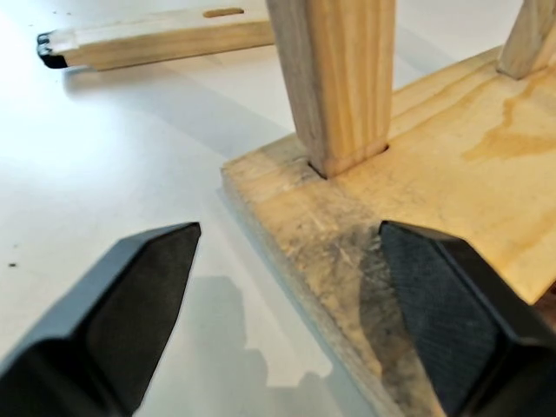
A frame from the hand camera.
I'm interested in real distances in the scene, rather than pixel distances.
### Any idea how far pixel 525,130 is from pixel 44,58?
Approximately 11.8 inches.

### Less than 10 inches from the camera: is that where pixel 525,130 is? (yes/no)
Yes.

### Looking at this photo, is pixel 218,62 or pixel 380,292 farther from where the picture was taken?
Pixel 218,62.

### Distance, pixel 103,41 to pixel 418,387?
Approximately 10.4 inches.

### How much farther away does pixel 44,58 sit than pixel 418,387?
Approximately 4.2 inches.

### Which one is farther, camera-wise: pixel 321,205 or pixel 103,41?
Pixel 103,41.

